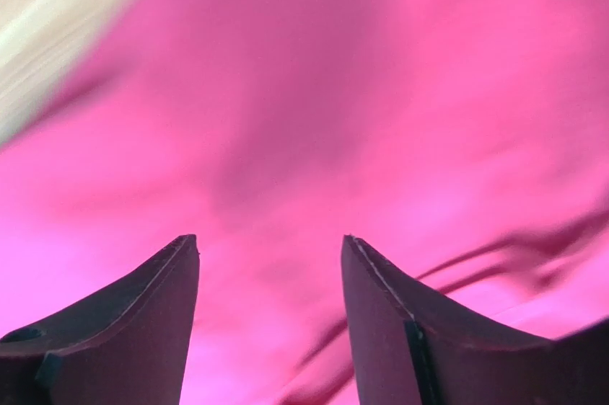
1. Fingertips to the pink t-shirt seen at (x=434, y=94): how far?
roughly 0.077 metres
